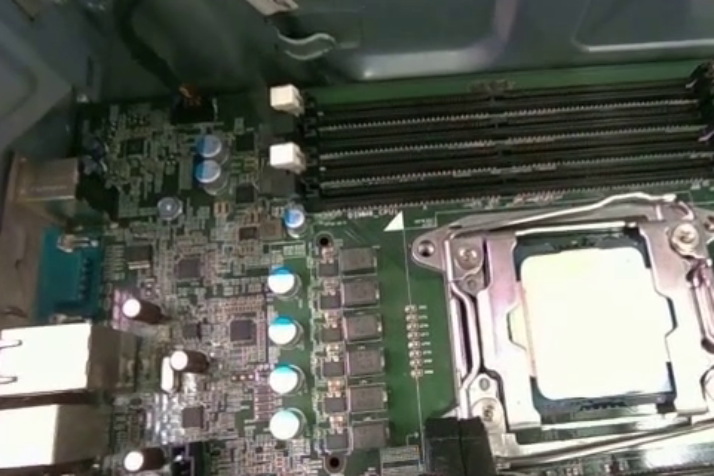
Moving the green motherboard near (217,282) toward the cpu: is that a move to the left or to the right in this view?
Right.
In this gripper camera view, is the cpu too wide to fit between fingers that open to 2 centimetres?
Yes.
